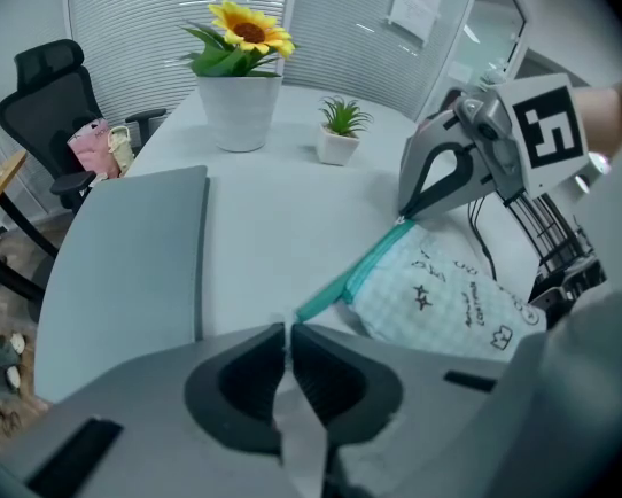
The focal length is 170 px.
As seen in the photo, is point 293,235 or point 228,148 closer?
point 293,235

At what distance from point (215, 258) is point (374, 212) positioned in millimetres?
171

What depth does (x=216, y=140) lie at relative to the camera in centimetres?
18.7

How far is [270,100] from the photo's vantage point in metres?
0.16

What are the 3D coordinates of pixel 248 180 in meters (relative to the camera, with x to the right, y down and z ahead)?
(-0.068, -0.076, 0.174)

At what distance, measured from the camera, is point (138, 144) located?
59.8 centimetres

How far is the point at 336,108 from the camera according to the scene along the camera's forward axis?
0.19m

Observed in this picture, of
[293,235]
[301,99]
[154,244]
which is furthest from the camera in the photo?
[301,99]

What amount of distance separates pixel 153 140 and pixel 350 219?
1.097 ft

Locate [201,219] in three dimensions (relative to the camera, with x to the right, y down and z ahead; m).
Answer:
(-0.087, -0.023, 0.121)

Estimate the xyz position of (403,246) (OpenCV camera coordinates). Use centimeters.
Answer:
(8.4, -0.2, 15.0)

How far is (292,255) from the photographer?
5.47 inches

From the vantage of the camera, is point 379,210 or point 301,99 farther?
point 301,99

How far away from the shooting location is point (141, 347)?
0.211 ft

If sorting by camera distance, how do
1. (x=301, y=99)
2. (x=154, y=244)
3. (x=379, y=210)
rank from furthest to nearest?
(x=301, y=99)
(x=379, y=210)
(x=154, y=244)

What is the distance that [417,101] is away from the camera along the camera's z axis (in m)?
0.96

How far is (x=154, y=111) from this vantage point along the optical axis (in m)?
0.50

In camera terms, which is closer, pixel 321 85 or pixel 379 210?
pixel 379 210

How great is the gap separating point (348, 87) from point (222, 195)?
3.843ft

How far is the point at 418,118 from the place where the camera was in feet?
3.58

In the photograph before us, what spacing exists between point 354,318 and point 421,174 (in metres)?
0.15

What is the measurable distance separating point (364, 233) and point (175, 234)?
168 mm

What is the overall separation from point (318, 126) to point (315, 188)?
0.718ft
